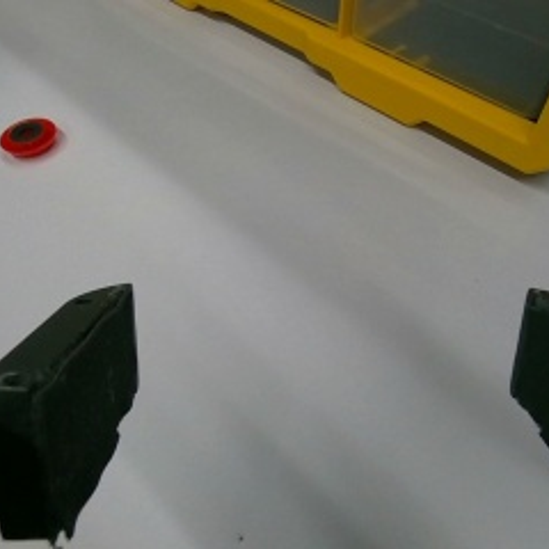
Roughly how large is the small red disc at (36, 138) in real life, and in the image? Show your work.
Real size ≈ 2.9 cm
Endpoints: (1, 138), (56, 138)
Size in pixels = 56 - 1 = 55 px
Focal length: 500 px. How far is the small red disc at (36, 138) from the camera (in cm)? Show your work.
Depth = focal length × real size / size in pixels = 500 × 2.9 / 55 = 26.4 cm
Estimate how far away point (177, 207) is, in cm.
23.6
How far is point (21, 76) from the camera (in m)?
0.310
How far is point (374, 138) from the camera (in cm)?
26.2
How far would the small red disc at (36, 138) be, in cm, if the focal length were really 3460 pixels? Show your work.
Depth = focal length × real size / size in pixels = 3460 × 2.9 / 55 = 182.4 cm
